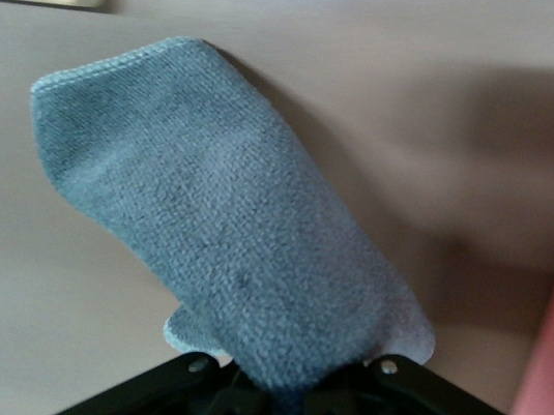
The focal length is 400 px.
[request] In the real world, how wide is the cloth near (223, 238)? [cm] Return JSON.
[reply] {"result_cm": 6.1}
